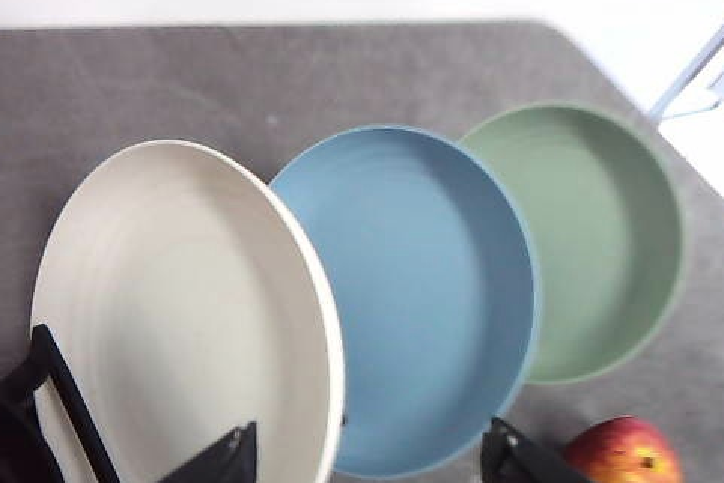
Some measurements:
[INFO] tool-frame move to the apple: Right by 17.1 cm, then down by 18.6 cm, then forward by 28.6 cm.
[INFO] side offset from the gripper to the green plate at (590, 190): Right by 15.1 cm.
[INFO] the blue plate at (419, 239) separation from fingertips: 27.4 cm.
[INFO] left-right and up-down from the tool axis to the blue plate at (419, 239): Right by 2.7 cm, then down by 3.2 cm.
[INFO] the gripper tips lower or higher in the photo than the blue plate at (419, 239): Lower.
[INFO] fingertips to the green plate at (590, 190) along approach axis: 35.7 cm.
